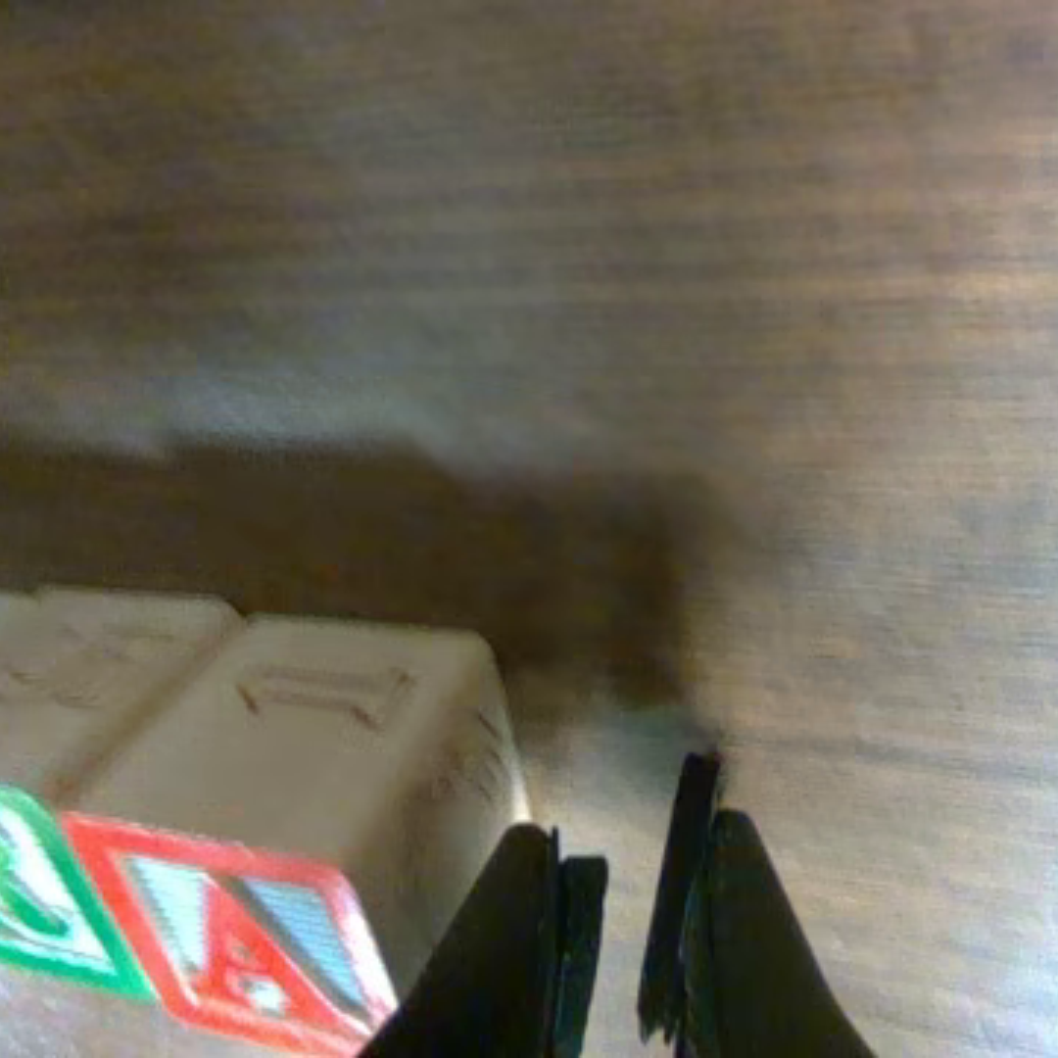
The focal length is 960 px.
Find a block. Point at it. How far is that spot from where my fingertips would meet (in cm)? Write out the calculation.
Where the fingertips would meet: pixel (562, 876), depth ≈ 9.5 cm
Block: pixel (301, 806), depth ≈ 8.0 cm
Ahead = object depth − fingertip depth = 8.0 − 9.5 = -1.5 cm
Right of the fingertips ≈ -2.2 cm
Down from the fingertips ≈ -1.1 cm
Distance = √(ahead² + right² + down²) = √((-1.5)² + (-2.2)² + (-1.1)²) = 2.9 cm
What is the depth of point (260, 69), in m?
0.074
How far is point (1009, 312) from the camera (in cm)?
6.6
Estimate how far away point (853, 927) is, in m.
0.103
